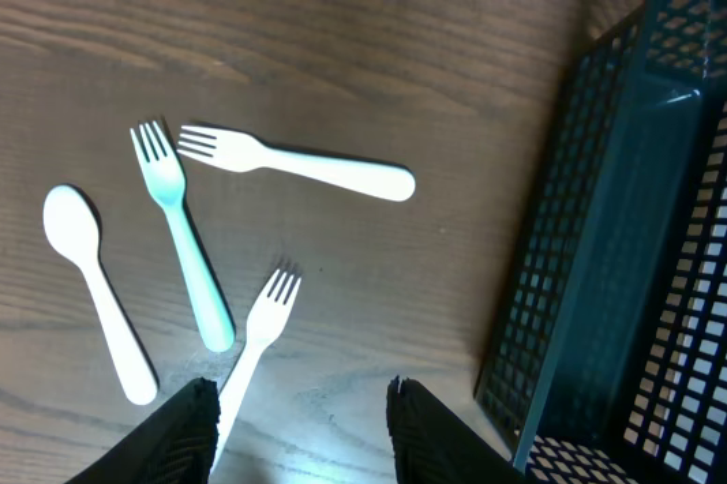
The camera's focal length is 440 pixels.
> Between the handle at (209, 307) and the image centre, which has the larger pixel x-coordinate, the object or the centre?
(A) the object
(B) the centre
(B)
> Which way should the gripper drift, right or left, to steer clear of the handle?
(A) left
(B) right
(B)
